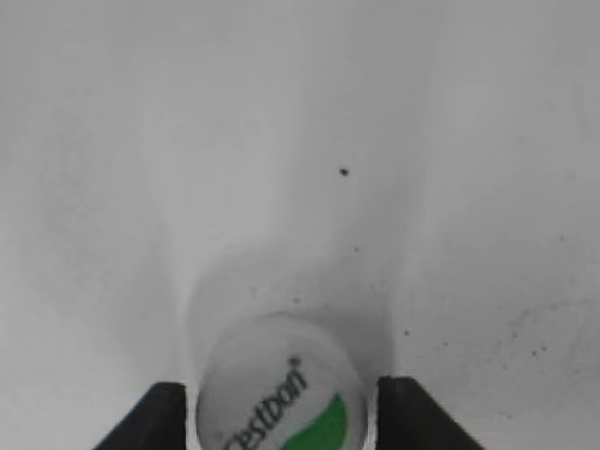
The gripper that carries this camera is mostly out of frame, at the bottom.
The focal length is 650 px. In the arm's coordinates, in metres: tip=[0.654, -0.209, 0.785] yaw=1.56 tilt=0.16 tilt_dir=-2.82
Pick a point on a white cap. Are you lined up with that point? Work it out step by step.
White cap: pixel (282, 425)
Where the gripper would land: (282, 428)
Offset right in the image ≈ 0.001 m
Offset up in the image ≈ 0.006 m
Image right, in the arm's axes = (cos(yaw), sin(yaw)) = (cos(1.56), sin(1.56)) = (0.011, 1.000)
Image up, in the arm's axes = (-sin(yaw), cos(yaw)) = (-1.000, 0.011)
Move = offset right × image right + offset up × image up = 0.001 × (0.011, 1.000) + 0.006 × (-1.000, 0.011) = (-0.006, 0.001) m
Target = tip + move = (0.654, -0.209) + (-0.006, 0.001) = (0.648, -0.208) m
Length of the move = √((-0.006)² + 0.001²) = 0.006 m
Lined up (within 0.02 m)? 0.006 < 0.02, so yes
